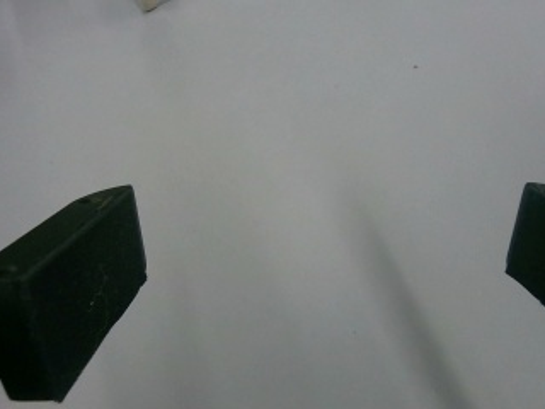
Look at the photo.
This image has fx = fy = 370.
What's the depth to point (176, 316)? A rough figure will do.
roughly 0.19 m
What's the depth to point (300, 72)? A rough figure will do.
roughly 0.23 m
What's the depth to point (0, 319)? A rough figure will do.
roughly 0.06 m
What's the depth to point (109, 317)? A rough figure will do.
roughly 0.07 m
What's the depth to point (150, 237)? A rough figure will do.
roughly 0.21 m
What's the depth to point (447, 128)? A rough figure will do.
roughly 0.19 m
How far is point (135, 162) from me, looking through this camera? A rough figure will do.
roughly 0.23 m
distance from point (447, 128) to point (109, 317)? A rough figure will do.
roughly 0.18 m
